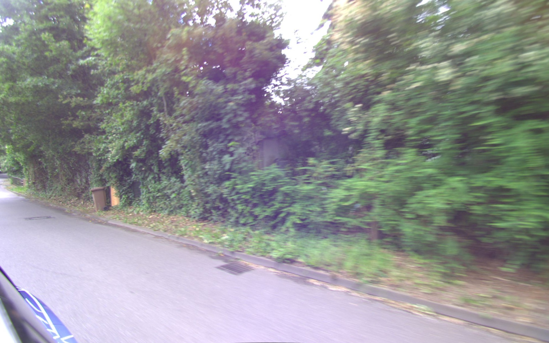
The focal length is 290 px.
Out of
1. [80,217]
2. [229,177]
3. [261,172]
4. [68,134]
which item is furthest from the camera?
[68,134]

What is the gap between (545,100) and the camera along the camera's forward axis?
272cm

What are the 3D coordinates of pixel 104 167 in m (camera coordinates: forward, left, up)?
(9.99, 5.80, 0.11)

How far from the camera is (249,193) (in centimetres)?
580

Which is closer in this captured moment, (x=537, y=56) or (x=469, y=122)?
(x=537, y=56)

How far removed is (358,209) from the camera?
5009 millimetres

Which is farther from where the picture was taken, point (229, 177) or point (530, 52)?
point (229, 177)

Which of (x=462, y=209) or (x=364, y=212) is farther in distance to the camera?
(x=364, y=212)

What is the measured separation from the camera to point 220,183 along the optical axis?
6560 mm

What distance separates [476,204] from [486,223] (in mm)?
534

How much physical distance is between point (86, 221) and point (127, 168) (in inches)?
83.6

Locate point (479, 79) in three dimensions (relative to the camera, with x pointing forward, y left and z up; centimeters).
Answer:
(291, -213, 91)

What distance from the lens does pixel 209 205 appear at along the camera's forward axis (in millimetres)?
6754

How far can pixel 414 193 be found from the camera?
3.67 metres

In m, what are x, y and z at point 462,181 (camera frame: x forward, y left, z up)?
(3.15, -2.12, -0.12)

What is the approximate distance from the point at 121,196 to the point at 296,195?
28.1 ft

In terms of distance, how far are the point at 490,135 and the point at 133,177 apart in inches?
370

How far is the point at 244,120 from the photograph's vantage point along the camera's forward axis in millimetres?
5847

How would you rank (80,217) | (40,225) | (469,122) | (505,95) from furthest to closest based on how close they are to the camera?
(80,217) > (40,225) > (469,122) > (505,95)

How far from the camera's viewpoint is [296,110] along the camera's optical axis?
7598mm

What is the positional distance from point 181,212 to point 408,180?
6.02 m

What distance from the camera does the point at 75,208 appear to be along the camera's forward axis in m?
11.8

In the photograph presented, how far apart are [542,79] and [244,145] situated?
14.4 ft
